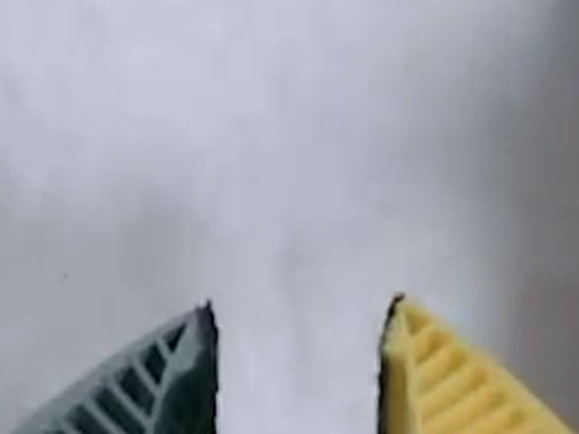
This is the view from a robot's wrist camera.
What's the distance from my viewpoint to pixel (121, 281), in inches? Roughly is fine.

About 7in.

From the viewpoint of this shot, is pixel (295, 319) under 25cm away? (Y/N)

Y.

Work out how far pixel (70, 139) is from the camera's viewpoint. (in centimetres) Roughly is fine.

About 18cm.

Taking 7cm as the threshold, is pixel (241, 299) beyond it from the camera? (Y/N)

Y.

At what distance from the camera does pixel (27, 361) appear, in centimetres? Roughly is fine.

About 17cm.

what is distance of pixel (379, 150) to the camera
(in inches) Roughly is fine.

About 7in.

